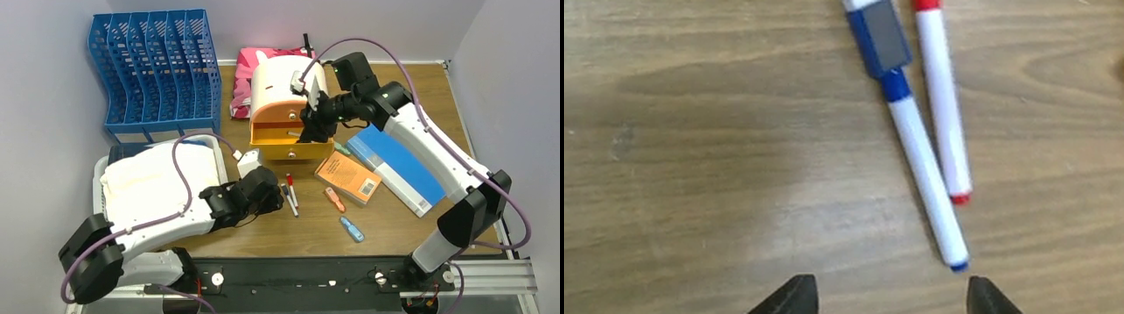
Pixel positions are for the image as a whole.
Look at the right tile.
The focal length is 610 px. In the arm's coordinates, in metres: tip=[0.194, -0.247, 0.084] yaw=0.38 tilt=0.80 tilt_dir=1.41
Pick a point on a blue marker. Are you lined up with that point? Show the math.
Blue marker: pixel (905, 126)
Going straight down, the gripper lands at: (802, 233)
Offset right in the picture: about 0.036 m
Offset up in the picture: about 0.036 m
Picture right, in the arm's axes = (cos(yaw), sin(yaw)) = (cos(0.38), sin(0.38)) = (0.929, 0.371)
Picture up, in the arm's axes = (-sin(yaw), cos(yaw)) = (-0.371, 0.929)
Move = offset right * picture right + offset up * picture up = 0.036 * (0.929, 0.371) + 0.036 * (-0.371, 0.929) = (0.020, 0.047) m
Goal = tip + move = (0.194, -0.247) + (0.020, 0.047) = (0.214, -0.200) m
Length of the move = sqrt(0.020^2 + 0.047^2) = 0.051 m
Lined up (within 0.02 m)? 0.051 >= 0.02, so no
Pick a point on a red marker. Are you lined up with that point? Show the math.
Red marker: pixel (932, 41)
Going straight down, the gripper lands at: (802, 233)
Offset right in the picture: about 0.045 m
Offset up in the picture: about 0.065 m
Picture right, in the arm's axes = (cos(yaw), sin(yaw)) = (cos(0.38), sin(0.38)) = (0.929, 0.371)
Picture up, in the arm's axes = (-sin(yaw), cos(yaw)) = (-0.371, 0.929)
Move = offset right * picture right + offset up * picture up = 0.045 * (0.929, 0.371) + 0.065 * (-0.371, 0.929) = (0.018, 0.077) m
Goal = tip + move = (0.194, -0.247) + (0.018, 0.077) = (0.212, -0.170) m
Length of the move = sqrt(0.018^2 + 0.077^2) = 0.079 m
Lined up (within 0.02 m)? 0.079 >= 0.02, so no
